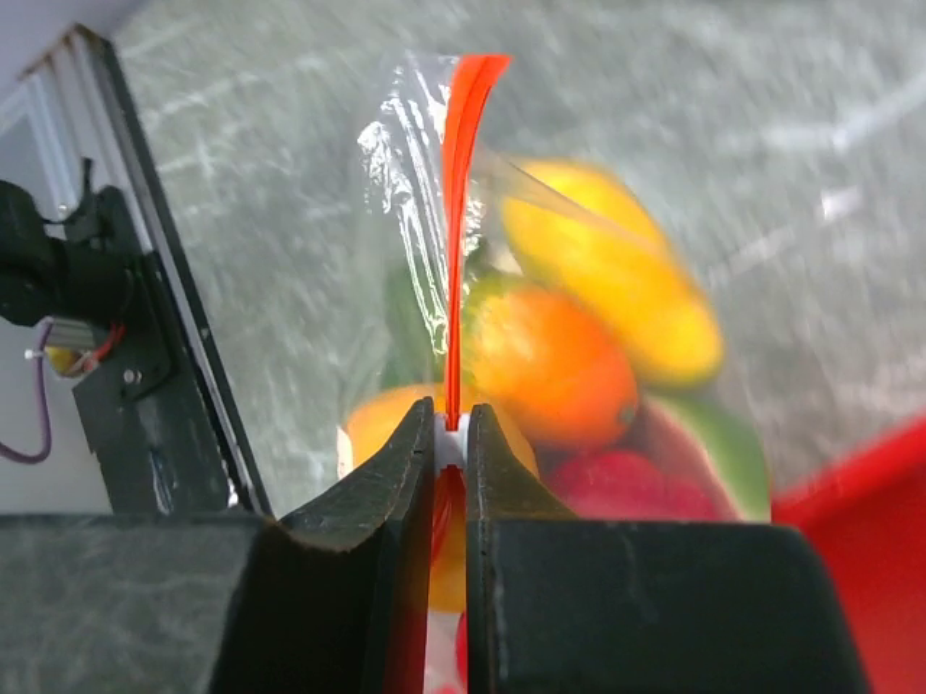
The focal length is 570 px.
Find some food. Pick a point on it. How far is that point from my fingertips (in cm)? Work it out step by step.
Where the fingertips would meet: at (453, 414), depth ≈ 14.9 cm
Food: at (541, 357), depth ≈ 18.3 cm
Forward = object depth - fingertip depth = 18.3 - 14.9 = 3.4 cm
Right of the fingertips ≈ 2.7 cm
Down from the fingertips ≈ -1.4 cm
Distance = √(forward² + right² + down²) = √(3.4² + 2.7² + (-1.4)²) = 4.6 cm
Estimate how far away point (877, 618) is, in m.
0.280
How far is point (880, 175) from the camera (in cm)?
30.8
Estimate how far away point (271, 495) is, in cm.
42.0
